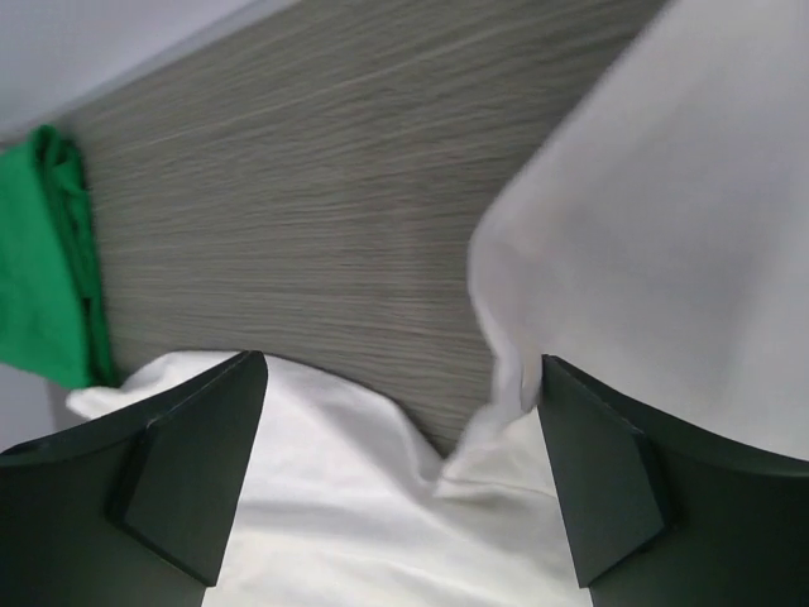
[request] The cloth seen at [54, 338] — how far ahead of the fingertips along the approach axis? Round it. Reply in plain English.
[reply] The forward distance from the fingertips along the tool axis to the cloth seen at [54, 338] is 18 centimetres.
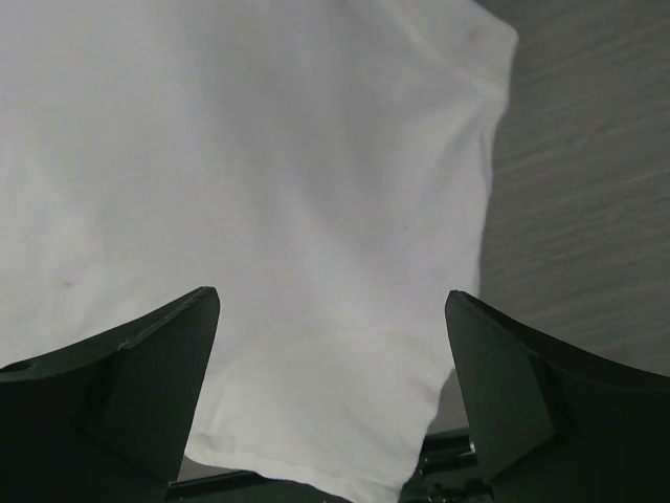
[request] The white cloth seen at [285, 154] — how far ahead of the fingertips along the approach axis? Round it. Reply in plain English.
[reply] The forward distance from the fingertips along the tool axis to the white cloth seen at [285, 154] is 10 centimetres.
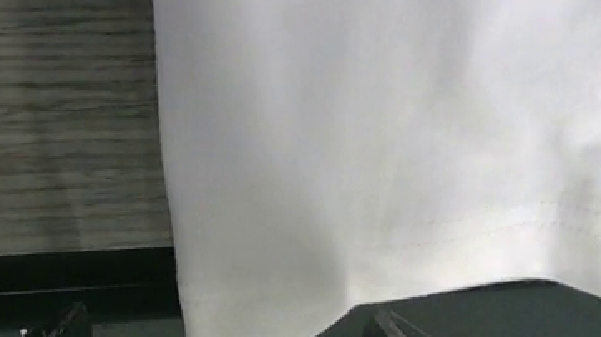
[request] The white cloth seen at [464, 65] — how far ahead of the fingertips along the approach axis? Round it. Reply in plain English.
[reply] The forward distance from the fingertips along the tool axis to the white cloth seen at [464, 65] is 4 centimetres.
